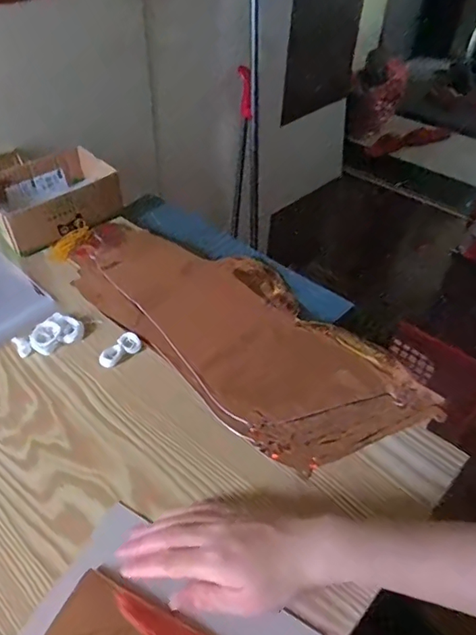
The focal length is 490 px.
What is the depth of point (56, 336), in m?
0.564
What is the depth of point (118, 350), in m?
0.545
